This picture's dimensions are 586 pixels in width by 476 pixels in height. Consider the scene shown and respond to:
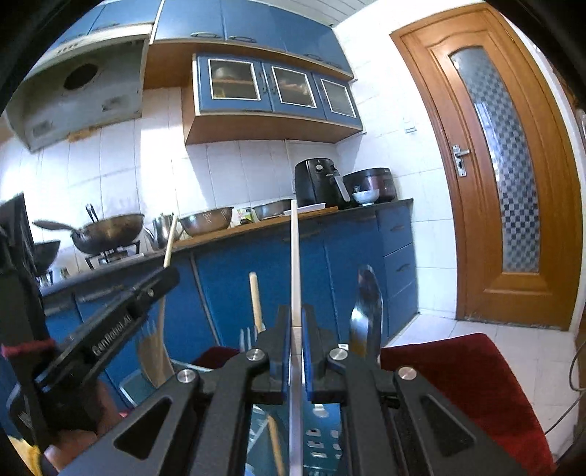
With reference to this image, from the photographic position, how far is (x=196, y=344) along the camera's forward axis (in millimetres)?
580

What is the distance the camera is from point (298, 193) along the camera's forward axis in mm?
1206

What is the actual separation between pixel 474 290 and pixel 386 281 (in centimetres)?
60.6

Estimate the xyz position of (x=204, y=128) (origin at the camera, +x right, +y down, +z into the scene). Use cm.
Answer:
(-42.5, -60.2, 89.3)

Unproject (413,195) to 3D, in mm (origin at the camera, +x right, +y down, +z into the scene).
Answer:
(752, -370, 1241)

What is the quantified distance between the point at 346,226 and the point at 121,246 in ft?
2.978

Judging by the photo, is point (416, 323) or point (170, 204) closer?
point (170, 204)

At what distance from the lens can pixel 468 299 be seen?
105.4cm

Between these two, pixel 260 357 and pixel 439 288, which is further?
pixel 439 288

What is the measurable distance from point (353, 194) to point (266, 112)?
613 mm

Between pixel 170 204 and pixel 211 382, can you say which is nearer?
pixel 211 382

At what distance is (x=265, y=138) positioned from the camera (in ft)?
4.086

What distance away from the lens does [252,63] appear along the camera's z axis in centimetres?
85.8

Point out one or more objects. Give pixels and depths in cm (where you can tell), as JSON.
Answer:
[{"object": "white chopstick", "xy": [295, 256]}, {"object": "fork", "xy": [244, 339]}, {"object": "metal spoon", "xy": [367, 311], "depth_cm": 10.3}, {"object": "wooden handle", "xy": [255, 300]}, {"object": "perforated holder", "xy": [322, 439], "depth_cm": 12.4}]

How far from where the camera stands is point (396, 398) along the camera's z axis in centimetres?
6.4

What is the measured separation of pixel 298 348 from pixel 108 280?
0.587 meters

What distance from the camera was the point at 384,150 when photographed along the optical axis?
1.305 meters

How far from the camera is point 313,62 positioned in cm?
100.3
